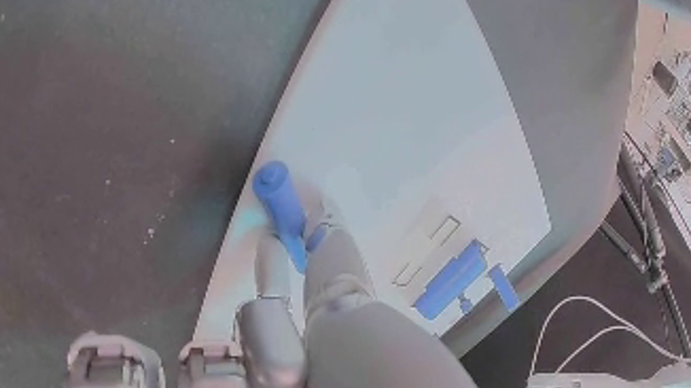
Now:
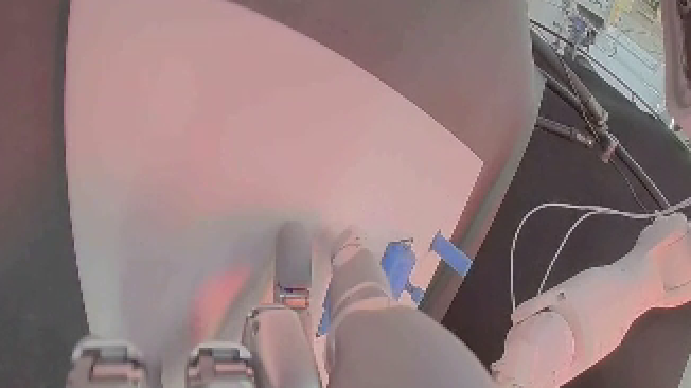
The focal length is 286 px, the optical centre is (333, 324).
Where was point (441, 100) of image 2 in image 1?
[544, 156]
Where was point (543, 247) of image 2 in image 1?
[572, 336]
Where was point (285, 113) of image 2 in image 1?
[461, 99]
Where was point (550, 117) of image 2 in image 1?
[614, 226]
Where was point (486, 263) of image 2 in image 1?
[517, 325]
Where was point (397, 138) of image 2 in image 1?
[508, 165]
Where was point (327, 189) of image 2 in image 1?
[456, 171]
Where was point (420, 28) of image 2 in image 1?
[553, 95]
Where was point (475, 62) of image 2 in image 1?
[577, 141]
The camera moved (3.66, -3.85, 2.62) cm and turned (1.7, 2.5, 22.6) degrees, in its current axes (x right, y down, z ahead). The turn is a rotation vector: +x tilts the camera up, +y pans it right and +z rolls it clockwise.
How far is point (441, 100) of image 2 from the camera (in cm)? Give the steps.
In image 1: (544, 156)
Lens distortion: too large to triangulate
Depth by eye: about 16.8 cm
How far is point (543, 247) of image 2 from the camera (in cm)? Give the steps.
In image 1: (572, 336)
Lens distortion: too large to triangulate
Depth by eye: about 61.2 cm
